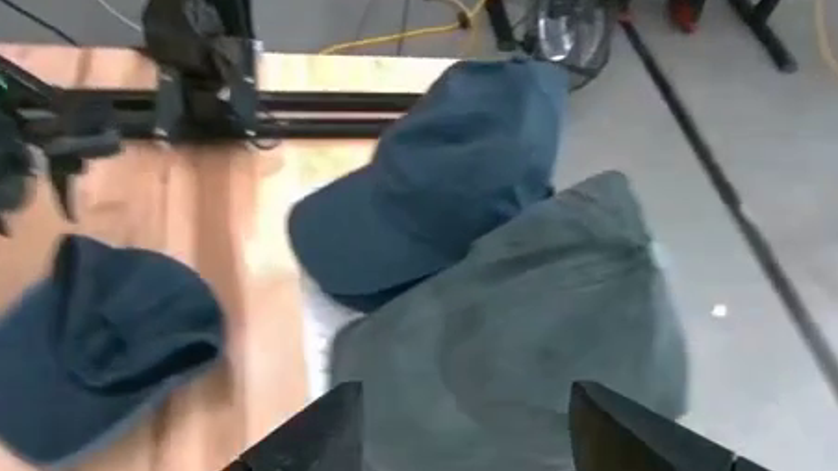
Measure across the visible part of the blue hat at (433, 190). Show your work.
True size ~ 23.7 cm
Edges: (323, 290), (564, 73)
Apparent size = sqrt((564 - 323)**2 + (290 - 73)**2) = 324 px
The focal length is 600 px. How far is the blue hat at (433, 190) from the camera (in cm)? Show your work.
Depth = focal length * true size / apparent size = 600 * 23.7 / 324 = 43.9 cm
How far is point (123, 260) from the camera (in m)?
0.62
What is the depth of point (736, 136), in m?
2.44
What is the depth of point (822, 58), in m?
2.89
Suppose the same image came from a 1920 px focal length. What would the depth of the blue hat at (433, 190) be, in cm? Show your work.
Depth = focal length * true size / apparent size = 1920 * 23.7 / 324 = 140.4 cm
